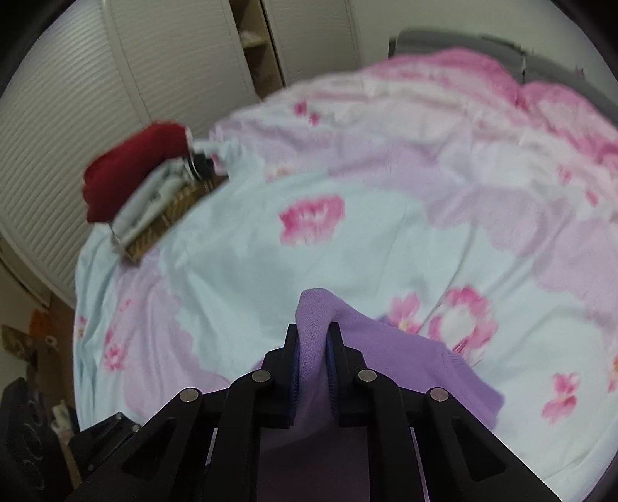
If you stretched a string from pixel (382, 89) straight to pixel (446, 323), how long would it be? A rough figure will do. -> About 52 centimeters.
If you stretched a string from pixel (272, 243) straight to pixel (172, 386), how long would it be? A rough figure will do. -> About 20 centimeters.
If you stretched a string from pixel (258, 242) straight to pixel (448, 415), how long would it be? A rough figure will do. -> About 24 centimeters.
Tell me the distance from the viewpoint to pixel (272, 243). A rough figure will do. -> It's roughly 26 centimeters from the lens.
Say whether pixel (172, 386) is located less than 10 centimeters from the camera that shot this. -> no
